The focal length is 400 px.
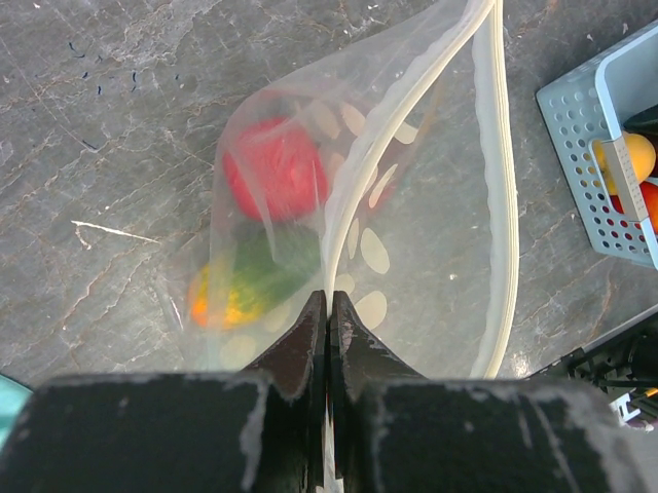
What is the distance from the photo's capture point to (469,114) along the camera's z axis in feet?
1.275

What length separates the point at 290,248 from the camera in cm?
32.9

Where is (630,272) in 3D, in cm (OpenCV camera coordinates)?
(34.8, 3.2, 46.8)

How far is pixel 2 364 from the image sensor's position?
313mm

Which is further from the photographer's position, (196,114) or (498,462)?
(196,114)

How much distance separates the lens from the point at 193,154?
1.078 ft

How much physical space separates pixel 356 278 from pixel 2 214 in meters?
0.287

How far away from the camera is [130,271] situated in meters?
0.328

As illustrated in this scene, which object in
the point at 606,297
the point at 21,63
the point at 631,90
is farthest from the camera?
the point at 606,297

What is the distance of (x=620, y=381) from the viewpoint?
47.0cm

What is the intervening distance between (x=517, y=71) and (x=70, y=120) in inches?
15.83

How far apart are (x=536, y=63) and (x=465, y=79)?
0.083m

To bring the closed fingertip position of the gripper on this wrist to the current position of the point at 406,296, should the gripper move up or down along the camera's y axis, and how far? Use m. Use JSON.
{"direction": "down", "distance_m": 0.030}

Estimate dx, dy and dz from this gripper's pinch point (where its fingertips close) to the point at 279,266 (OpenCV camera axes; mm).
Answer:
(-44, -2, 186)

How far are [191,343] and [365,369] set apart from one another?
30.5 centimetres

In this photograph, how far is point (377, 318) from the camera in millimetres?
389

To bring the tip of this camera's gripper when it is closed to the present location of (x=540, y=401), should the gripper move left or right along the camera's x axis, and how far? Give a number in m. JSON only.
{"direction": "right", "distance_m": 0.019}

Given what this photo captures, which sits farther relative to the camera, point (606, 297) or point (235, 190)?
point (606, 297)

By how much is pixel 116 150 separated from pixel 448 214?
0.298 m

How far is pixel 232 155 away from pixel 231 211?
46 millimetres

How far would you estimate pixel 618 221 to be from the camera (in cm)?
38.4

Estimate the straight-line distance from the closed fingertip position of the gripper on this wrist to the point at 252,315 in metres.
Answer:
0.205

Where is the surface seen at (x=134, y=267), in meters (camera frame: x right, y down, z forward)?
(-0.165, 0.018, 0.328)

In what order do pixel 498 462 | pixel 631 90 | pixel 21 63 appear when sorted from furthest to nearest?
pixel 631 90 > pixel 21 63 > pixel 498 462

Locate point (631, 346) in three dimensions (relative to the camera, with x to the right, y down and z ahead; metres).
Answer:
(0.346, 0.118, 0.463)

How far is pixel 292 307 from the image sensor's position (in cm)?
33.3
